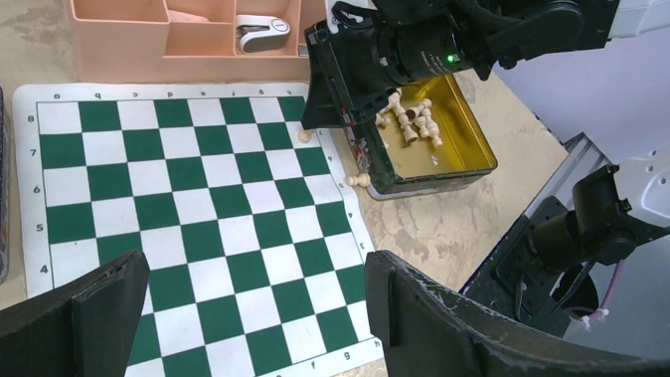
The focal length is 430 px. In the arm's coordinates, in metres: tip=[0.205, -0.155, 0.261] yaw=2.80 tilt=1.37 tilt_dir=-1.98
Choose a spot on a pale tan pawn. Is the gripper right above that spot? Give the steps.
Pale tan pawn: pixel (360, 179)
Spot straight below the gripper: (171, 362)
Offset right in the image ≈ 0.190 m
Offset up in the image ≈ 0.210 m
Image right, in the arm's axes = (cos(yaw), sin(yaw)) = (cos(2.80), sin(2.80)) = (-0.942, 0.335)
Image up, in the arm's axes = (-sin(yaw), cos(yaw)) = (-0.335, -0.942)
Move = offset right × image right + offset up × image up = 0.190 × (-0.942, 0.335) + 0.210 × (-0.335, -0.942) = (-0.249, -0.134) m
New position = tip + move = (0.205, -0.155) + (-0.249, -0.134) = (-0.044, -0.289) m
Distance to move = √((-0.249)² + (-0.134)²) = 0.283 m
Lined up (within 0.02 m)? 0.283 ≥ 0.02, so no
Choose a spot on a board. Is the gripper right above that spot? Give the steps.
Board: pixel (170, 171)
Spot straight below the gripper: (171, 362)
Offset right in the image ≈ -0.025 m
Offset up in the image ≈ 0.176 m
Image right, in the arm's axes = (cos(yaw), sin(yaw)) = (cos(2.80), sin(2.80)) = (-0.942, 0.335)
Image up, in the arm's axes = (-sin(yaw), cos(yaw)) = (-0.335, -0.942)
Move = offset right × image right + offset up × image up = -0.025 × (-0.942, 0.335) + 0.176 × (-0.335, -0.942) = (-0.035, -0.174) m
New position = tip + move = (0.205, -0.155) + (-0.035, -0.174) = (0.170, -0.329) m
Distance to move = √((-0.035)² + (-0.174)²) = 0.177 m
Lined up (within 0.02 m)? 0.177 ≥ 0.02, so no
